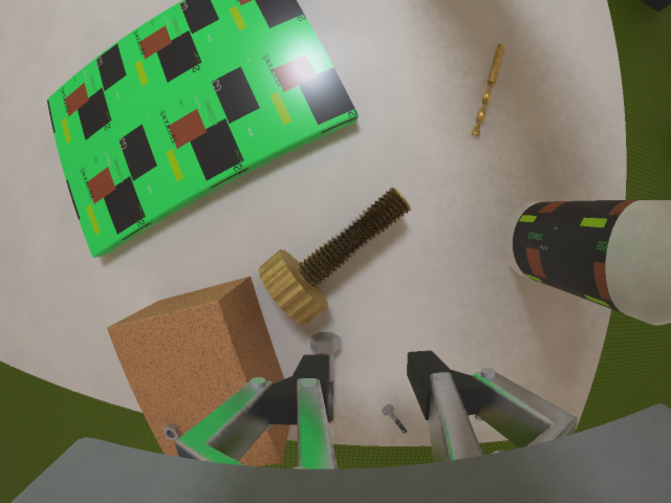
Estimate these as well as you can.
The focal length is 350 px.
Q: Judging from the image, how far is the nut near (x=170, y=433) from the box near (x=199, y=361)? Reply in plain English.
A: Approximately 0.061 m.
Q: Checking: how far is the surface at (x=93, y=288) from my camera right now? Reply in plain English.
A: 0.247 m.
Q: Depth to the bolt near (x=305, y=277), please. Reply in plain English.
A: Depth: 0.214 m.
